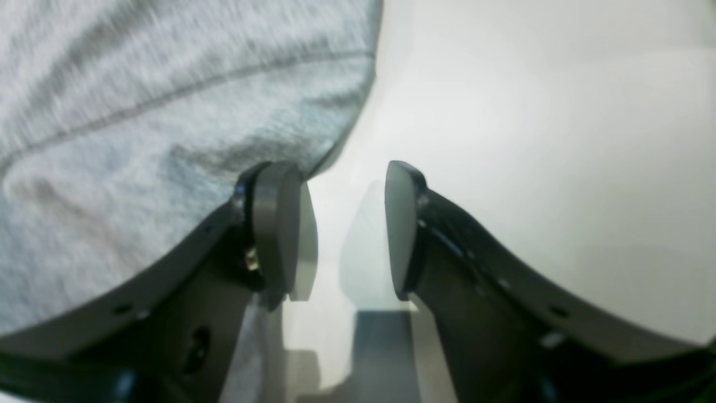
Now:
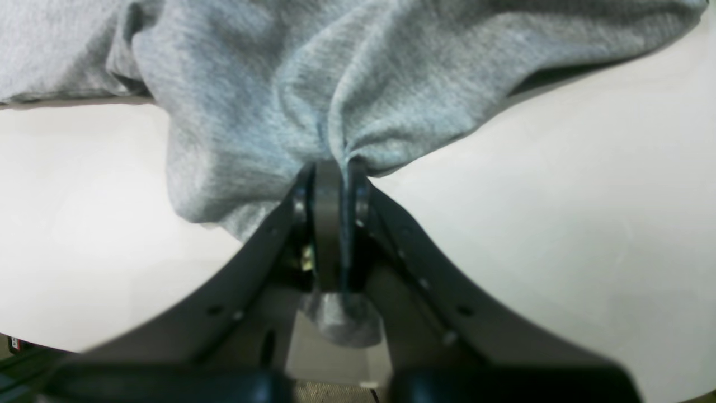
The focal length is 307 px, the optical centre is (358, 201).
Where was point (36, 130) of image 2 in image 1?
out of view
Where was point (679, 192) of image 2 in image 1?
[373, 251]
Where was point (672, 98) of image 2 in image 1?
[340, 172]
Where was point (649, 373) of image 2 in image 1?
out of view
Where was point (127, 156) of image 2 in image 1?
out of view
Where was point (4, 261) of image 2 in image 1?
out of view
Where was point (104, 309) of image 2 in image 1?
out of view
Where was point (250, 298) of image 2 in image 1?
on the gripper
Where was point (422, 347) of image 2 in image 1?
on the gripper
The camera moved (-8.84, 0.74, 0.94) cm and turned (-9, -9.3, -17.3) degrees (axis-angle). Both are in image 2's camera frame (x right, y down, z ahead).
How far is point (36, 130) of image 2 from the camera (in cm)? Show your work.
Same point in image 1: out of view, so can't triangulate
Estimated depth ≈ 12.8 cm
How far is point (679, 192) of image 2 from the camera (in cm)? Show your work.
Same point in image 1: (373, 251)
Lens distortion: small
Corrected for the turn = (373, 251) rotated by (9, 9.3, 17.3) degrees = (414, 213)
Parallax in x = 414 − 679 = -265 px
Pixels from centre = 414 − 358 = 56 px
Depth = (focal length × move right − pixels from centre × move ahead) ÷ parallax = (307 × (-8.84) − 56 × 0.94) ÷ (-265) = (-2713.88 − 52.64) ÷ (-265) = -2766.52 ÷ (-265) = 10.4 cm
